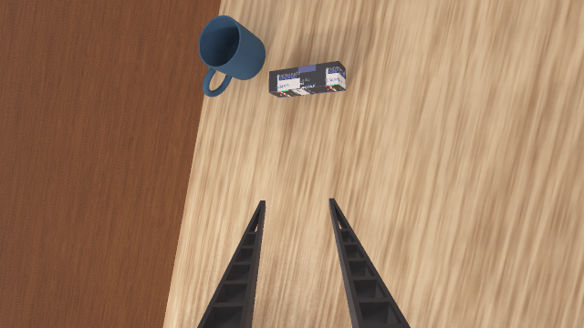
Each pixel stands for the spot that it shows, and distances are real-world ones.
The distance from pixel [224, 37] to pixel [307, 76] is 0.16m.
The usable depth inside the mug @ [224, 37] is 0.06m.
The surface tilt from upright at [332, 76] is 90 degrees.
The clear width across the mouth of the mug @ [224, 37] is 0.07m.
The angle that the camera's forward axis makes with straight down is 26 degrees.
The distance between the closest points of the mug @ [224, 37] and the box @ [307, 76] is 0.04m.
